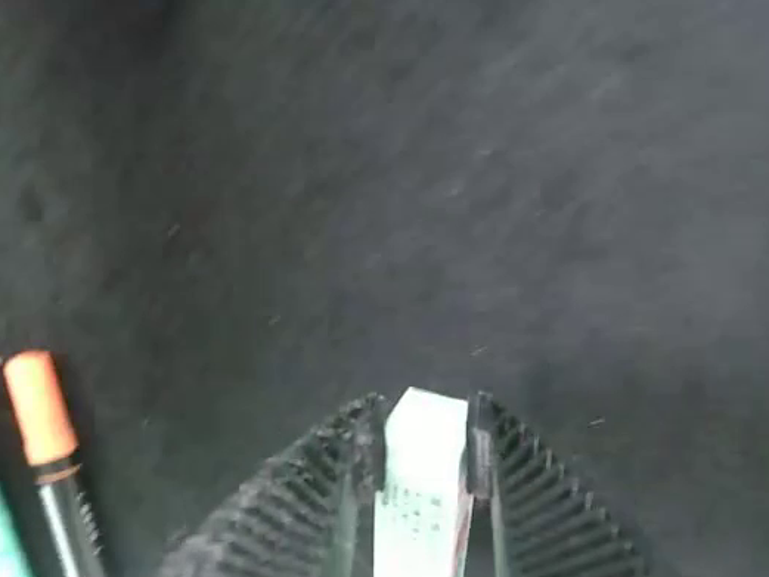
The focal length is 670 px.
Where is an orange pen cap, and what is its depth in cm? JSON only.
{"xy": [37, 406], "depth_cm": 17.2}
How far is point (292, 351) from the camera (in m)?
0.18
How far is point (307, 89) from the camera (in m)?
0.17
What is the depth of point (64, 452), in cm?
17.6
